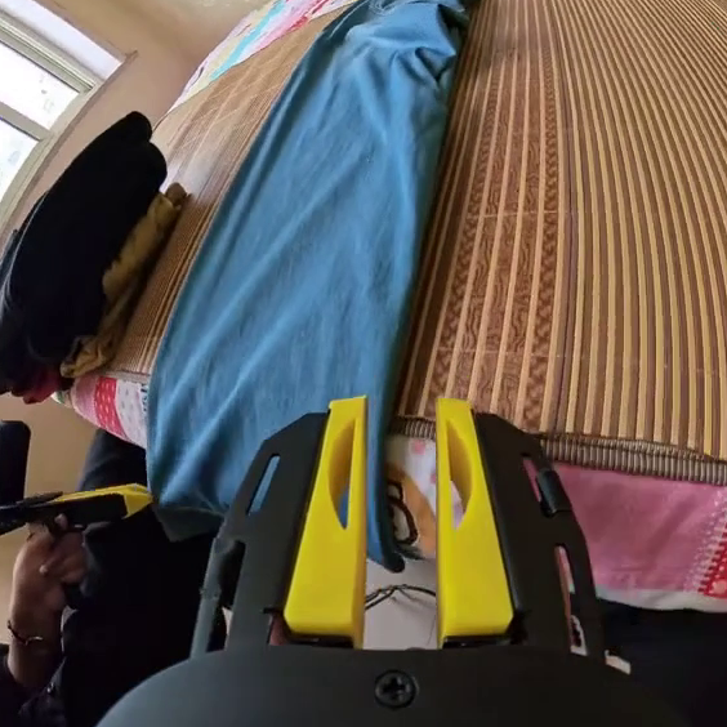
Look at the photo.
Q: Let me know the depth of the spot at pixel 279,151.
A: 44.4 centimetres
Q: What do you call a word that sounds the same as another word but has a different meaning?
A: It is called a homophone.
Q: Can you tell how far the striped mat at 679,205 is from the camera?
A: 17.8 centimetres
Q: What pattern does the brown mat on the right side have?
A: Tan and brown stripes
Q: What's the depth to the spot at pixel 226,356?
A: 33.6 centimetres
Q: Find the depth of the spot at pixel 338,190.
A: 34.2 centimetres
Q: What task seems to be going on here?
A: Folding clothes on a bed
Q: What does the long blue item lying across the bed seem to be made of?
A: It seems to be made of soft fabric.
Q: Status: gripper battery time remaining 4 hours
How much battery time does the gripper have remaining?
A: The gripper has 4 hours of battery time remaining.
